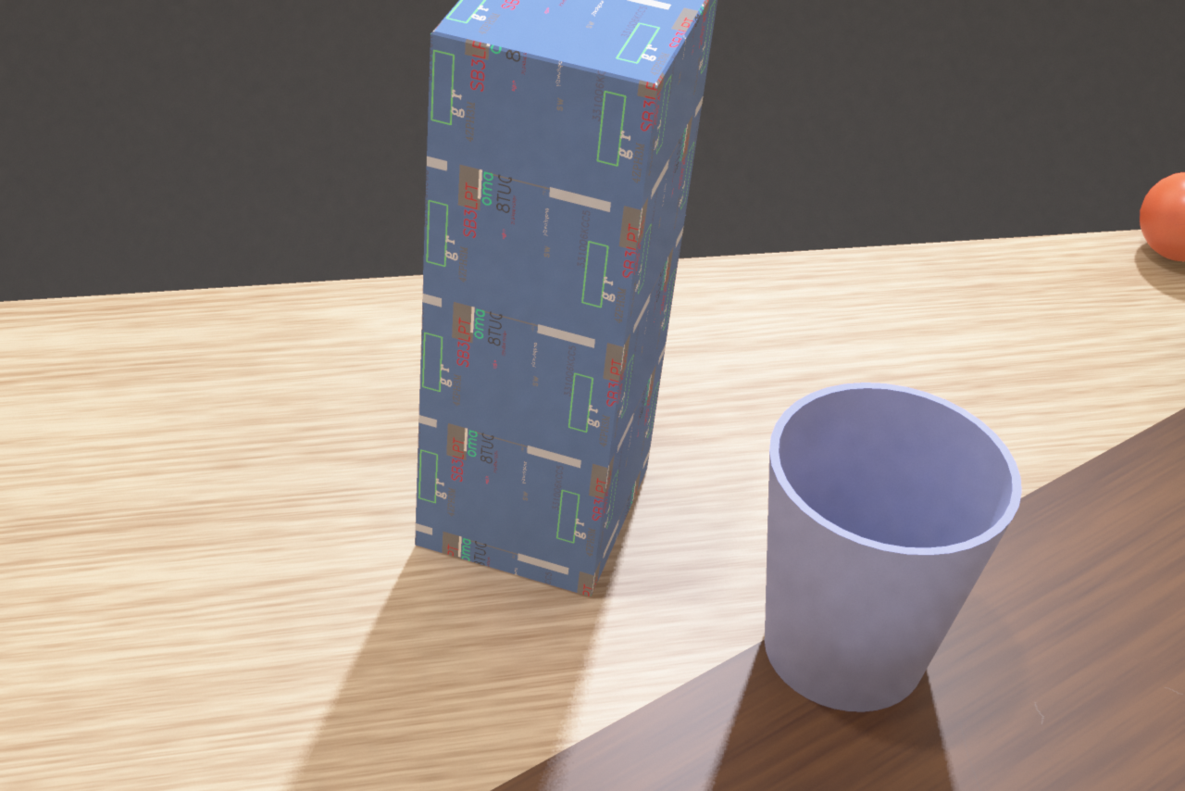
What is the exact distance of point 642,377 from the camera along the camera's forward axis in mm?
604

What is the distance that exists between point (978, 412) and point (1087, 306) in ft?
0.349

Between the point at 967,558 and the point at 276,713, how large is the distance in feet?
0.767

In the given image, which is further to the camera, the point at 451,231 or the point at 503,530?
the point at 503,530

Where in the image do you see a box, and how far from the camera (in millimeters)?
(550,270), 538 millimeters

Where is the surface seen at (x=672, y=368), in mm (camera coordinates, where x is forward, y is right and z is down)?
(731, 34, -12)

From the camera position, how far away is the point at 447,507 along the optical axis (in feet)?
2.026

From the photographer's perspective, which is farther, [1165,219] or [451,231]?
[1165,219]

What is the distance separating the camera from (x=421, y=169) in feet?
7.800

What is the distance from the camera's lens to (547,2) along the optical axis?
51.8 centimetres

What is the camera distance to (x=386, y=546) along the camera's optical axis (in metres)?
0.634

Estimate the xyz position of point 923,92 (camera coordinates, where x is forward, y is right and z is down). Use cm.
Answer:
(267.5, 52.1, -47.7)

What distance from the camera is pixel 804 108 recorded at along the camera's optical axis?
102.43 inches

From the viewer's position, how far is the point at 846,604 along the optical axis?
0.550 m

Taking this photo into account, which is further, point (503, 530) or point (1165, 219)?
point (1165, 219)

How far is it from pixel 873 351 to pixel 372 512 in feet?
0.793

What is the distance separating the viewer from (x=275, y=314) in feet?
2.409

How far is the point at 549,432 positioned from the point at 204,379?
0.616 ft
